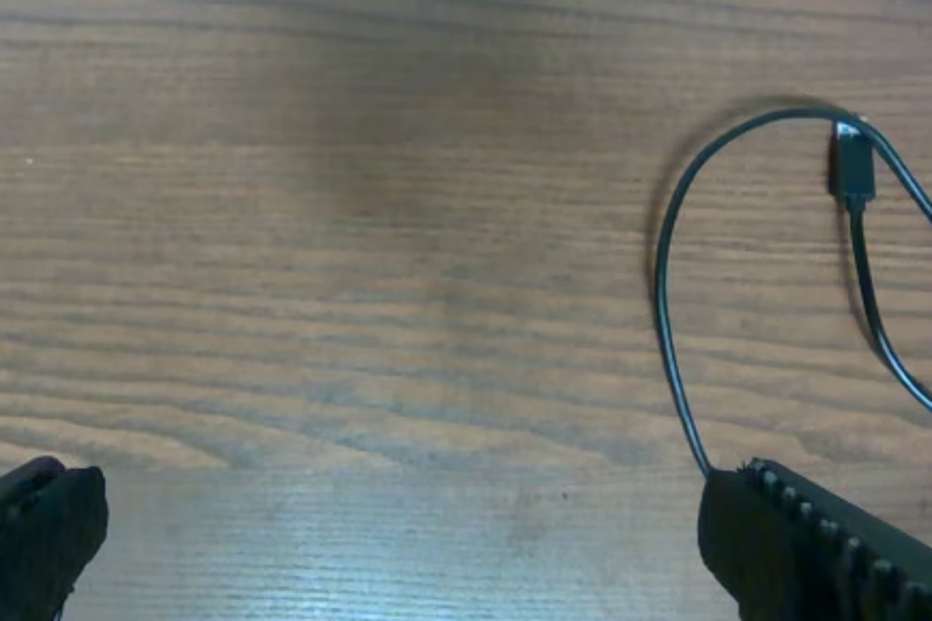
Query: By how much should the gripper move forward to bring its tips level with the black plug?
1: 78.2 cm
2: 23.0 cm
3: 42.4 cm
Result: 2
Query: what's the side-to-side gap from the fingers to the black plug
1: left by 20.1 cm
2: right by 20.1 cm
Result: 2
